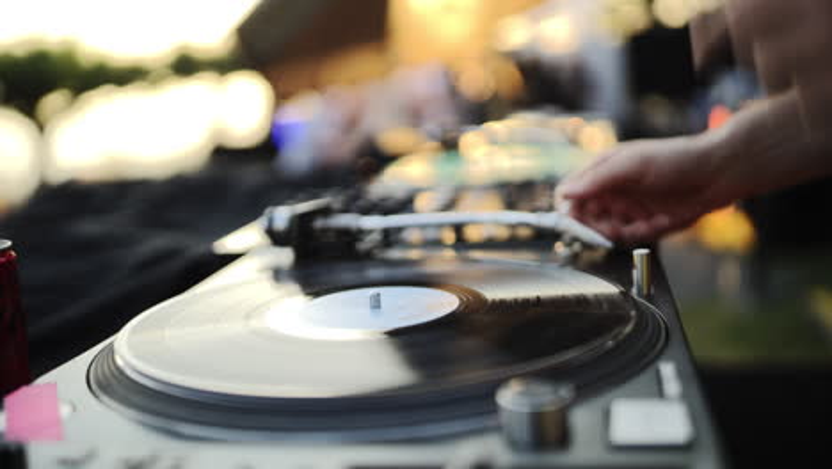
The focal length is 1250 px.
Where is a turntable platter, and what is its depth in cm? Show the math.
Location: (374, 345)
Endpoints: (91, 372), (656, 324)
Span in the image = √((656 - 91)² + (372 - 324)²) = 567 px
True span ≈ 29.3 cm
Depth = focal length · true span / span in the image = 1250 · 29.3 / 567 = 64.6 cm
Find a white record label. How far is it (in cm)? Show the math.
Location: (361, 311)
Endpoints: (267, 322), (457, 301)
Span in the image = √((457 - 267)² + (322 - 301)²) = 191 px
True span ≈ 10.7 cm
Depth = focal length · true span / span in the image = 1250 · 10.7 / 191 = 70.0 cm
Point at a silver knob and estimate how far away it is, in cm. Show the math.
Location: (534, 413)
Endpoints: (496, 393), (568, 432)
Span in the image = √((568 - 496)² + (432 - 393)²) = 82 px
True span ≈ 3.5 cm
Depth = focal length · true span / span in the image = 1250 · 3.5 / 82 = 53.4 cm
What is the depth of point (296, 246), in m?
0.882
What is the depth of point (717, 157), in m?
0.938
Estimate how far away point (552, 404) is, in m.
0.533
